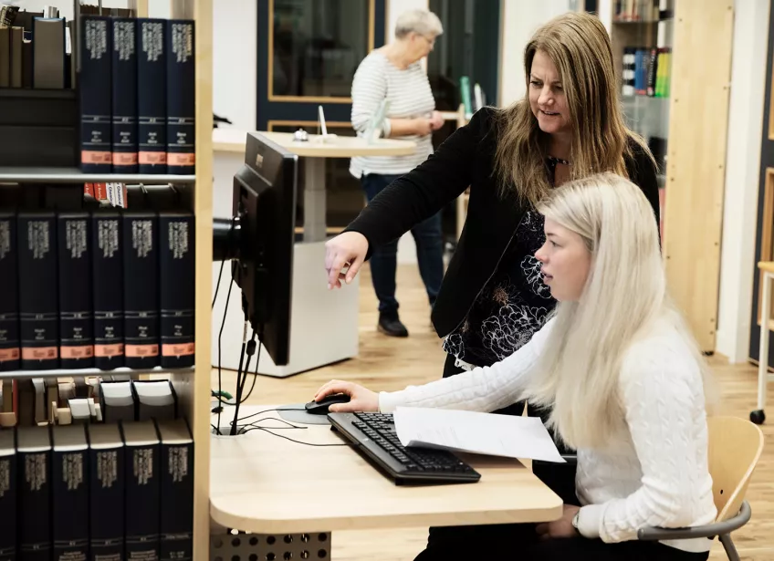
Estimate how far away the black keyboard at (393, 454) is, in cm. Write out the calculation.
Edges: (327, 415), (479, 479)
Real span ≈ 29.7 cm
Span in pixels = √((479 − 327)² + (479 − 415)²) = 165 px
Focal length ≈ 1740 px
Distance from the camera = focal length × real span / span in pixels = 1740 × 29.7 / 165 = 313.2 cm
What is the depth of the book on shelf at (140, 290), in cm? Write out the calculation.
Edges: (140, 212), (142, 368)
Real span ≈ 27.2 cm
Span in pixels = √((142 − 140)² + (368 − 212)²) = 156 px
Distance from the camera = focal length × real span / span in pixels = 1740 × 27.2 / 156 = 303.4 cm
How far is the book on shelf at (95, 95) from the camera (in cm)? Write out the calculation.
Edges: (94, 16), (96, 172)
Real span ≈ 26.5 cm
Span in pixels = √((96 − 94)² + (172 − 16)²) = 156 px
Distance from the camera = focal length × real span / span in pixels = 1740 × 26.5 / 156 = 295.6 cm
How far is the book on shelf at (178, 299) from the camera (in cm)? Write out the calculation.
Edges: (176, 212), (176, 367)
Real span ≈ 27.0 cm
Span in pixels = 367 − 212 = 155 px
Distance from the camera = focal length × real span / span in pixels = 1740 × 27.0 / 155 = 303.1 cm
